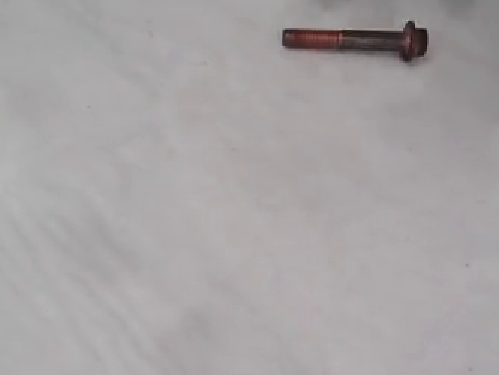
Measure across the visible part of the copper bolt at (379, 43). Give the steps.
True size ≈ 6.8 cm
Edge pixels: (291, 49), (427, 40)
Size in the image = √((427 − 291)² + (49 − 40)²) = 136 px
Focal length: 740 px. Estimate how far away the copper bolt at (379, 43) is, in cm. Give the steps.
Distance from the camera = focal length × true size ÷ size in the image = 740 × 6.8 ÷ 136 = 37.0 cm
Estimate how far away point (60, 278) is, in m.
0.301
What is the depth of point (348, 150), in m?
0.351
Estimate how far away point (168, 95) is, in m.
0.347
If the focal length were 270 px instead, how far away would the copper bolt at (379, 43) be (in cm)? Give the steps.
Distance from the camera = focal length × true size ÷ size in the image = 270 × 6.8 ÷ 136 = 13.5 cm
